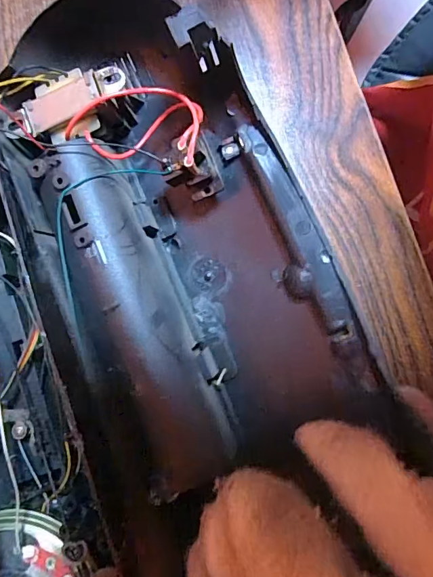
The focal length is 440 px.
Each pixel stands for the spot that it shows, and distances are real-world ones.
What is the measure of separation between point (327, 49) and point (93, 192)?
16.0cm

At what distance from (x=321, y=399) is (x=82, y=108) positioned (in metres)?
0.171

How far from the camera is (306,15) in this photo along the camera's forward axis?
0.798 ft

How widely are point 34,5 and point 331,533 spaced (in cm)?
28.2

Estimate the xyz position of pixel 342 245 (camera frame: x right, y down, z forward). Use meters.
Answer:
(0.062, -0.025, 0.235)

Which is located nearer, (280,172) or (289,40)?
(280,172)

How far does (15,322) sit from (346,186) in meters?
0.179

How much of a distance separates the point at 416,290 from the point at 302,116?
109 mm

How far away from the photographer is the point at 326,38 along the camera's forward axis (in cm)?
24.4

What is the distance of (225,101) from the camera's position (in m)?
0.200

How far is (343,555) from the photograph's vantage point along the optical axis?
127mm

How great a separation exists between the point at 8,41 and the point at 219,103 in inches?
5.18

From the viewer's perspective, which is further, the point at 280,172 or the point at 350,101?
the point at 350,101

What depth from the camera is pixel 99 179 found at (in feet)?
0.613

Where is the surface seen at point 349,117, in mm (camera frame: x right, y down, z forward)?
(70, -96, 242)

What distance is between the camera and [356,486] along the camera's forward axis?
14.2cm

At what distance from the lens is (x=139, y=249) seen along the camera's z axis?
7.47 inches

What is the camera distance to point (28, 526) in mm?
175

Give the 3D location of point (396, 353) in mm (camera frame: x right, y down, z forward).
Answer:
(86, 29, 236)

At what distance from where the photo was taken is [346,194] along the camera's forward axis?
23.8cm
